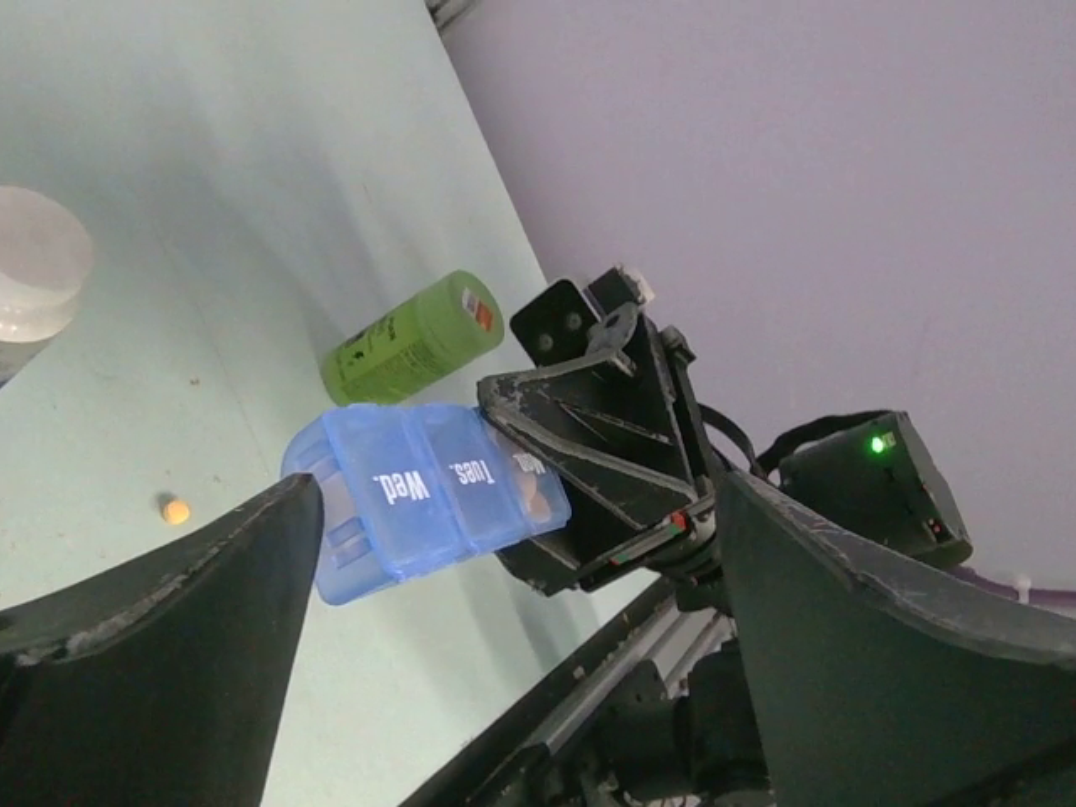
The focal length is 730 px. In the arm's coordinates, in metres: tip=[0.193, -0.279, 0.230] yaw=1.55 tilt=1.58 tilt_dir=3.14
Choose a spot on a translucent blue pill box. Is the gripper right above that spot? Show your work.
Translucent blue pill box: at (437, 495)
Going straight down, the gripper lands at: (440, 533)
Gap right in the picture ≈ -0.001 m
Gap up in the picture ≈ 0.009 m
Picture right, in the arm's axes = (cos(yaw), sin(yaw)) = (cos(1.55), sin(1.55)) = (0.021, 1.000)
Picture up, in the arm's axes = (-sin(yaw), cos(yaw)) = (-1.000, 0.021)
Move = gap right × picture right + gap up × picture up = -0.001 × (0.021, 1.000) + 0.009 × (-1.000, 0.021) = (-0.009, -0.001) m
Target = tip + move = (0.193, -0.279) + (-0.009, -0.001) = (0.184, -0.280) m
Length of the move = √((-0.009)² + (-0.001)²) = 0.009 m
Lined up (within 0.02 m)? 0.009 < 0.02, so yes
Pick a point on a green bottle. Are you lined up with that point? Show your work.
Green bottle: at (443, 328)
Going straight down, the gripper lands at: (440, 533)
Gap right in the picture ≈ 0.087 m
Gap up in the picture ≈ 0.209 m
Picture right, in the arm's axes = (cos(yaw), sin(yaw)) = (cos(1.55), sin(1.55)) = (0.021, 1.000)
Picture up, in the arm's axes = (-sin(yaw), cos(yaw)) = (-1.000, 0.021)
Move = gap right × picture right + gap up × picture up = 0.087 × (0.021, 1.000) + 0.209 × (-1.000, 0.021) = (-0.207, 0.091) m
Target = tip + move = (0.193, -0.279) + (-0.207, 0.091) = (-0.014, -0.188) m
Length of the move = √((-0.207)² + 0.091²) = 0.226 m
Lined up (within 0.02 m)? 0.226 ≥ 0.02, so no
